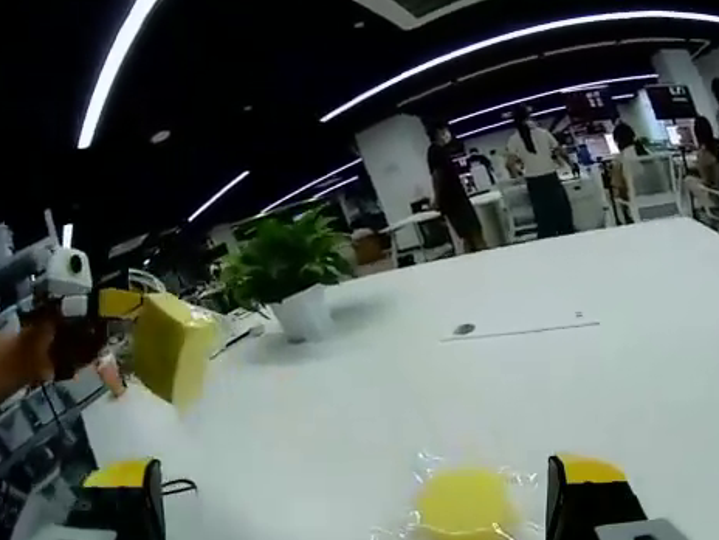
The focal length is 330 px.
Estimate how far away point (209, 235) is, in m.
5.33
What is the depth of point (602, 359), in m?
0.33
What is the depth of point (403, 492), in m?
0.29
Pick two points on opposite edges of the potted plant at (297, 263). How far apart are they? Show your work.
True span ≈ 26.9 cm
Opposite edges: (269, 305), (327, 221)
Span in the image = √((327 − 269)² + (305 − 221)²) = 102 px
